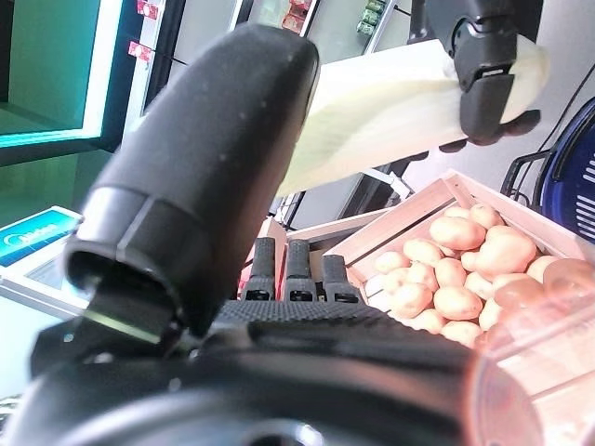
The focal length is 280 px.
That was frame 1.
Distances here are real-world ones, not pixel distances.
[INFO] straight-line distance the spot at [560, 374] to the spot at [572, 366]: 1.6 centimetres
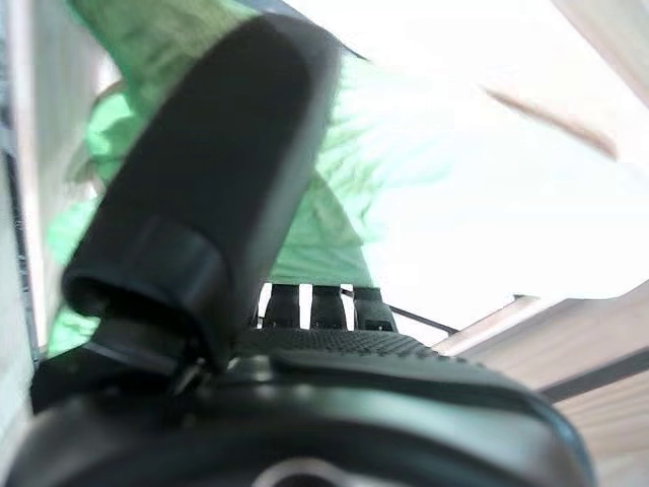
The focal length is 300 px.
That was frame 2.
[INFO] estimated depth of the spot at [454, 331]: 32.9 centimetres
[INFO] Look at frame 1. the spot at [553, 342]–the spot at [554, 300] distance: 6.4 centimetres
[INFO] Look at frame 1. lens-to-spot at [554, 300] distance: 33.6 centimetres
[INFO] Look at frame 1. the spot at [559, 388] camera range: 31.9 centimetres
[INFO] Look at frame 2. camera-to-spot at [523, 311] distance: 28.3 centimetres
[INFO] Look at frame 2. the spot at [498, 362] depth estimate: 30.8 centimetres
